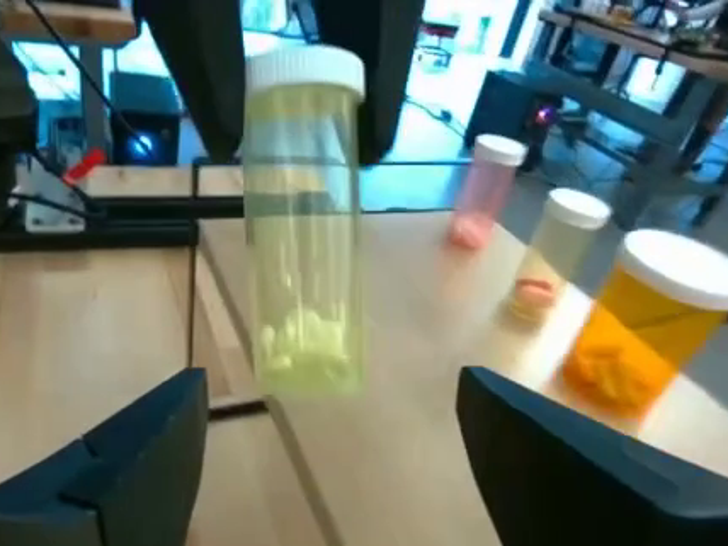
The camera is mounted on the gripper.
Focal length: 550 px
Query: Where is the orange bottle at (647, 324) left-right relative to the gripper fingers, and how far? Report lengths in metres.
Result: Right by 0.123 metres.
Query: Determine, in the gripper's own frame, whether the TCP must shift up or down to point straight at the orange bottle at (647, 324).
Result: Down.
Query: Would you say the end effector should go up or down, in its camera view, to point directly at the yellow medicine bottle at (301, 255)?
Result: Up.
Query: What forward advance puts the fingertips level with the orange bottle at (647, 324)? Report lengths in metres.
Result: 0.095 metres.
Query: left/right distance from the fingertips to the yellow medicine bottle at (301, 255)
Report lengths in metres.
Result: Left by 0.009 metres.
